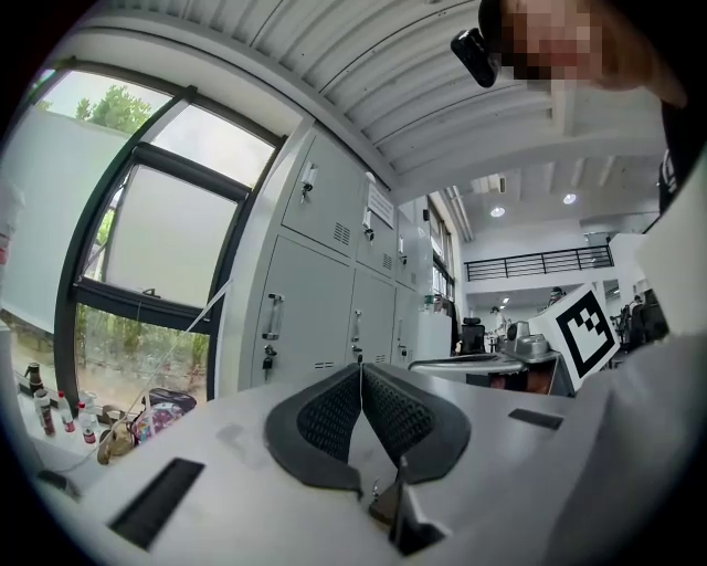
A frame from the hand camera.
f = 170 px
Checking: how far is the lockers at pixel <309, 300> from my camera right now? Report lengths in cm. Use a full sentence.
In this image, the depth of the lockers at pixel <309, 300> is roughly 44.5 cm.
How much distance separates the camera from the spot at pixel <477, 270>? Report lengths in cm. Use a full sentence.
Seen from the camera, the spot at pixel <477, 270> lies at a depth of 564.8 cm.
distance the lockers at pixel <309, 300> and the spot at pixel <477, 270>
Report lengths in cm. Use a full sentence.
The lockers at pixel <309, 300> and the spot at pixel <477, 270> sit about 716.4 cm from each other.
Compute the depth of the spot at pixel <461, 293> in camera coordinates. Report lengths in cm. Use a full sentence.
The distance from the camera to the spot at pixel <461, 293> is 504.5 cm.
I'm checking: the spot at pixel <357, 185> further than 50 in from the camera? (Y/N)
N.
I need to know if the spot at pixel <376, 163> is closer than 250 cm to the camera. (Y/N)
Y.
